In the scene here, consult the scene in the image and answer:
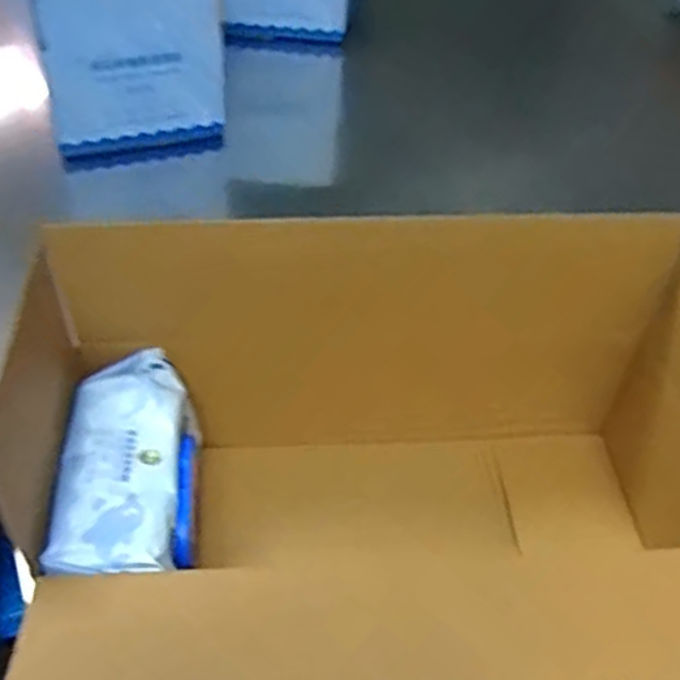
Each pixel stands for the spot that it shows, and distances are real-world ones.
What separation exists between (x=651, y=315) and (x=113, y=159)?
69.2 cm

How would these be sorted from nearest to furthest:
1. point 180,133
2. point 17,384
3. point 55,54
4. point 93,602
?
point 93,602 → point 17,384 → point 55,54 → point 180,133

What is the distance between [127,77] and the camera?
37.75 inches

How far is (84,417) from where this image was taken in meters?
0.53

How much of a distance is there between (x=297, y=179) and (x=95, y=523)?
1058 millimetres

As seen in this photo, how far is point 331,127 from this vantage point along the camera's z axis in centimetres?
142.9

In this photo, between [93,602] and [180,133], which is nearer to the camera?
[93,602]

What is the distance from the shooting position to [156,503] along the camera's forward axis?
0.48m

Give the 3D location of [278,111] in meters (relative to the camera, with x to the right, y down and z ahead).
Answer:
(-0.101, -0.356, 1.384)

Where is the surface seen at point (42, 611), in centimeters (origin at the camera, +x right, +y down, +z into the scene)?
(-15.6, 14.2, 40.6)

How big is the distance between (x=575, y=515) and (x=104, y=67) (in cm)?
70.3

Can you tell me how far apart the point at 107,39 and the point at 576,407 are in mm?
640

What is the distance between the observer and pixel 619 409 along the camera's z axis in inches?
25.58

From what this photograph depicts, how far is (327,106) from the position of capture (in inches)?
54.93

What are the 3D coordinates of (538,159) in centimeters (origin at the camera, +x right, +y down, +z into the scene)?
(36.8, -32.4, 160.5)

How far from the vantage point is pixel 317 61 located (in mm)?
1323

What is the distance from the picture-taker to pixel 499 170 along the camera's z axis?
161.7 centimetres

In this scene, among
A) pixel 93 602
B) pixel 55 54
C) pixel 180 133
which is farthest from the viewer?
pixel 180 133

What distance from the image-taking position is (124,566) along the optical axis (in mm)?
447

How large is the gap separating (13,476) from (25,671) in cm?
11.3

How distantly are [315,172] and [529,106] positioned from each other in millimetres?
452

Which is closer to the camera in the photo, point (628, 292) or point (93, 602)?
point (93, 602)

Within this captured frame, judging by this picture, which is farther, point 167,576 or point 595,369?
point 595,369
